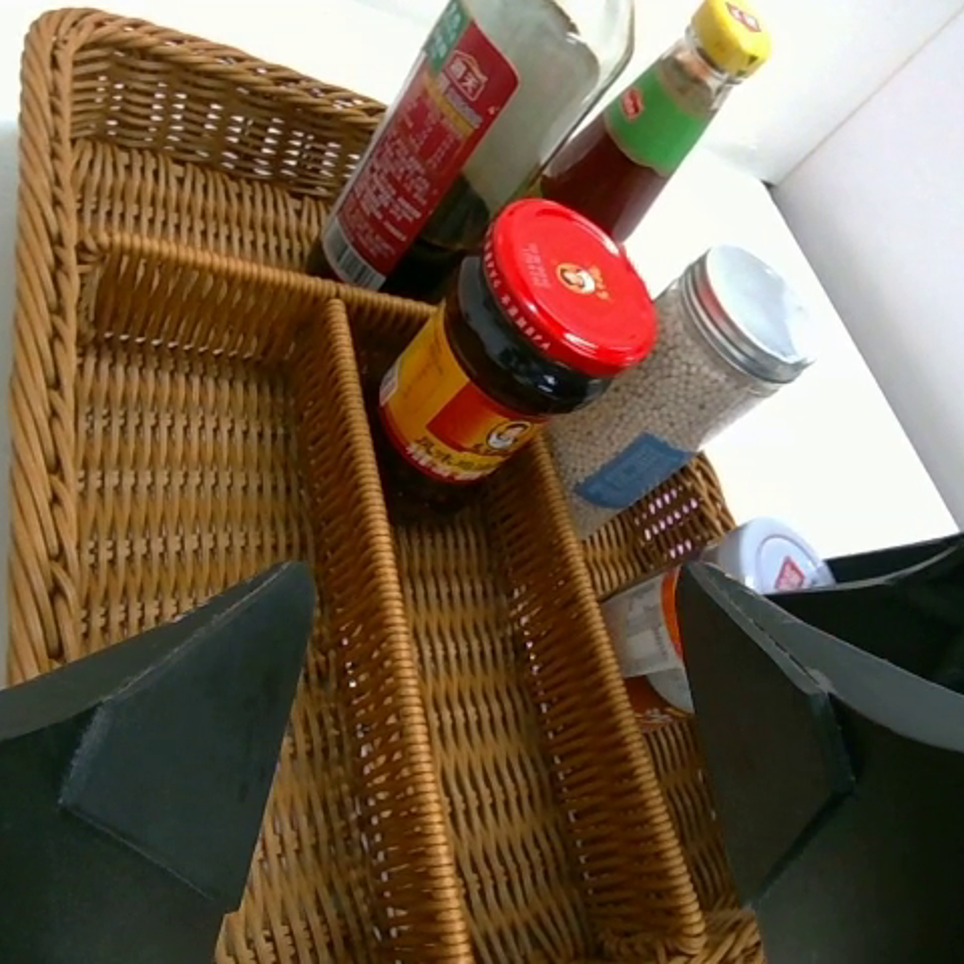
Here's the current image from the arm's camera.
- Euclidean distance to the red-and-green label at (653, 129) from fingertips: 25.5cm
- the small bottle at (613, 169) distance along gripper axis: 24.8cm
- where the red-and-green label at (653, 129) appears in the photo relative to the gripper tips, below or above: above
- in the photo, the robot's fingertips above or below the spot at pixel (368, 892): above
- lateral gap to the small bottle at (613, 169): right 4.8cm
